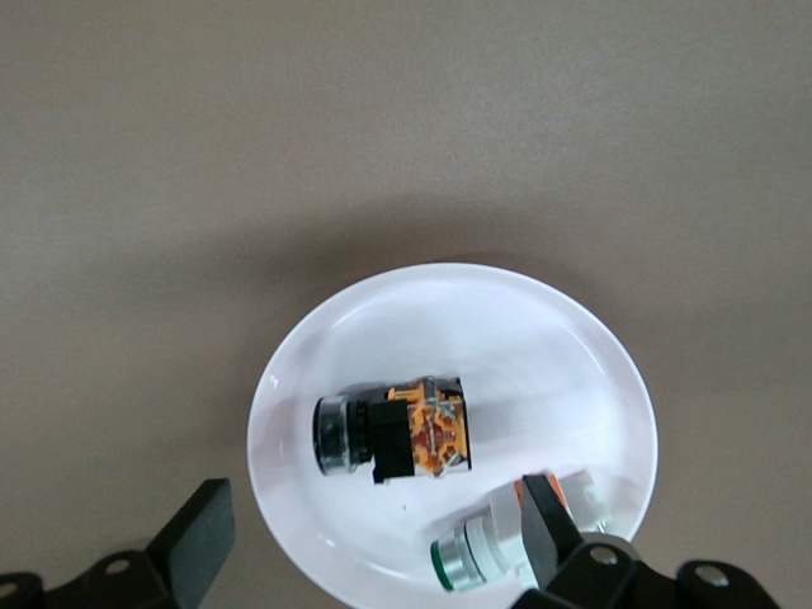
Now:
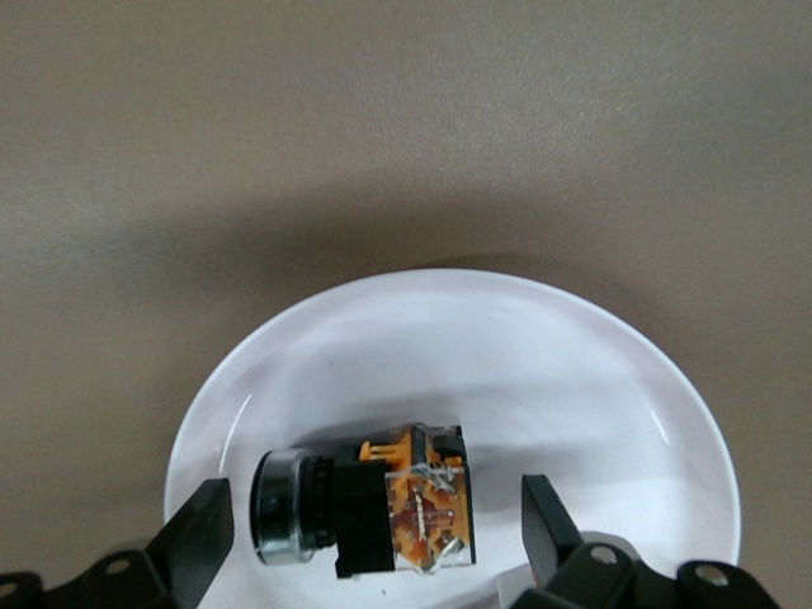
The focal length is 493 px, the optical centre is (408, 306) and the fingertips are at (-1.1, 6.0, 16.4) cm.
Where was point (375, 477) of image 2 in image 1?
[400, 410]
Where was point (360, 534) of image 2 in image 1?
[390, 449]
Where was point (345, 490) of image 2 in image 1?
[379, 418]
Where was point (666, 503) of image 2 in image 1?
[611, 432]
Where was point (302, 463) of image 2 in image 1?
[347, 404]
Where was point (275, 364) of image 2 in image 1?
[324, 336]
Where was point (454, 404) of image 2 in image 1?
[455, 360]
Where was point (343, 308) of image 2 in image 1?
[372, 294]
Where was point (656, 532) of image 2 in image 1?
[605, 454]
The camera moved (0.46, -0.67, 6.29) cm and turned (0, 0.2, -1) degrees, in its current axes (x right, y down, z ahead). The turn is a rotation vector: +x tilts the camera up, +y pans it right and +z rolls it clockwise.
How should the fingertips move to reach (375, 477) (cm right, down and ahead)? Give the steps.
Match in image 1: (400, 410)
Lens distortion: small
Corrected for the turn = (400, 410) rotated by (0, -0.2, 1) degrees = (396, 410)
Shift in y = 410 − 477 = -67 px
Pixels from centre = 410 − 306 = 104 px
Depth = (focal length × move down − pixels from centre × move ahead) ÷ shift = (493 × (-0.67) − 104 × 6.29) ÷ (-67) = (-330.31 − 654.16) ÷ (-67) = -984.47 ÷ (-67) = 14.7 cm
Right of the camera = (x − centre x) × depth ÷ focal length = (375 − 408) × 14.7 ÷ 493 = -1.0 cm
Down from the camera = (y − centre y) × depth ÷ focal length = (477 − 306) × 14.7 ÷ 493 = 5.1 cm
Offset = (right, down, depth) − fingertips = (-1.0, 5.1, 14.7) − (-1.1, 6.0, 16.4) = (0.1, -0.9, -1.7) cm
Would the fingertips close on that exact spot? maybe
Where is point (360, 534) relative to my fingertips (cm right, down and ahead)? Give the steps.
Match in image 1: (390, 449)
Lens distortion: small
Corrected for the turn = (390, 449) rotated by (0, -0.2, 1) degrees = (386, 449)
Shift in y = 449 − 534 = -85 px
Pixels from centre = 449 − 306 = 143 px
Depth = (focal length × move down − pixels from centre × move ahead) ÷ shift = (493 × (-0.67) − 143 × 6.29) ÷ (-85) = (-330.31 − 899.47) ÷ (-85) = -1229.78 ÷ (-85) = 14.5 cm
Right of the camera = (x − centre x) × depth ÷ focal length = (360 − 408) × 14.5 ÷ 493 = -1.4 cm
Down from the camera = (y − centre y) × depth ÷ focal length = (534 − 306) × 14.5 ÷ 493 = 6.7 cm
Offset = (right, down, depth) − fingertips = (-1.4, 6.7, 14.5) − (-1.1, 6.0, 16.4) = (-0.3, 0.7, -1.9) cm
Would the fingertips close on that exact spot? yes
